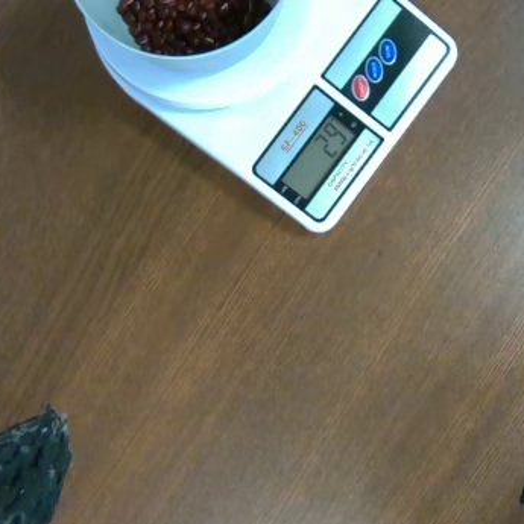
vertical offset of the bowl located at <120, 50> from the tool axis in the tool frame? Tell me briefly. 6.4 centimeters up in the wrist view.
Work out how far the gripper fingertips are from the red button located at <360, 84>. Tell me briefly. Estimated at 26.6 centimeters.
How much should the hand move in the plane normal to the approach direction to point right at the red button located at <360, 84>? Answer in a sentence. It's 3.4 centimeters right and 4.3 centimeters up.
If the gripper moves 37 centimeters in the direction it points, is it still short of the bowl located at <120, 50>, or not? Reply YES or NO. NO
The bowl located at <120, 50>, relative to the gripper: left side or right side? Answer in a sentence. The answer is left.
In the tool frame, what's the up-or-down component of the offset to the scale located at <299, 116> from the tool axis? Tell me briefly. 2.5 centimeters up in the tool frame.
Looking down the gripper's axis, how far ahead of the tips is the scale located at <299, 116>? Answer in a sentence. It's 24.9 centimeters.
